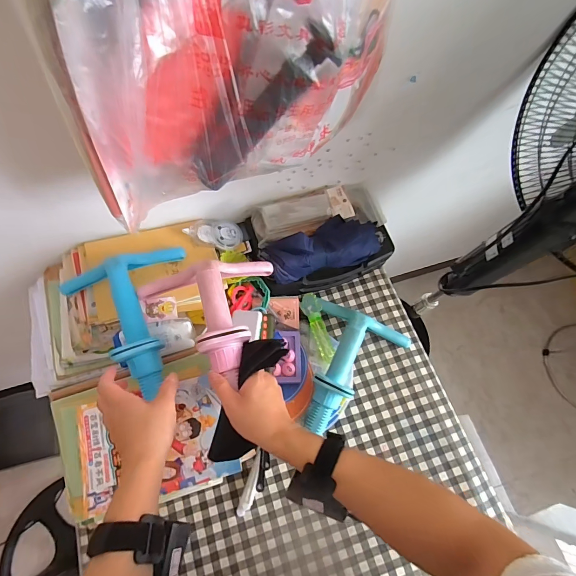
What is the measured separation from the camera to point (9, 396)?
115.0 cm

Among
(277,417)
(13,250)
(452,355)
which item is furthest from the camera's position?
(452,355)

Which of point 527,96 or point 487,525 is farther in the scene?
point 527,96

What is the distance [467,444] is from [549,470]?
92.8cm

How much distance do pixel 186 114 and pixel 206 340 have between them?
9.51 inches

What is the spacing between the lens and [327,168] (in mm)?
629

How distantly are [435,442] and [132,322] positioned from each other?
539mm

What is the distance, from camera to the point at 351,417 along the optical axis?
0.594 metres

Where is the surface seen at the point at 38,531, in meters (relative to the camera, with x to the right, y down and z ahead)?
(-0.802, 0.781, 1.032)

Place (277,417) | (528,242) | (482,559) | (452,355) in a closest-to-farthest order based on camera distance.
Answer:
(482,559), (277,417), (528,242), (452,355)

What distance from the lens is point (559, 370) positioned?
1.347 meters

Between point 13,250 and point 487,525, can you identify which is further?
point 13,250

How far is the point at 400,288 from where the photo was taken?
1475mm

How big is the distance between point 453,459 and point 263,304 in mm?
419

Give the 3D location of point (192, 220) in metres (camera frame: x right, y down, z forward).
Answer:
(-0.176, -0.124, 0.610)

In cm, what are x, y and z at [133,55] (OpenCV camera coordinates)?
(-11.5, -17.3, 25.1)

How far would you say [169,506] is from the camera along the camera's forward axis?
52.4 centimetres

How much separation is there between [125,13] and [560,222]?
604 mm

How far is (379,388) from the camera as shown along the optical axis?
0.616m

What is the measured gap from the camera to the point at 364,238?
0.608m

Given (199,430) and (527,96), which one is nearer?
(199,430)

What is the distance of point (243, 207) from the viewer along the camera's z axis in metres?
0.648

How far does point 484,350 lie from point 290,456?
4.189 feet
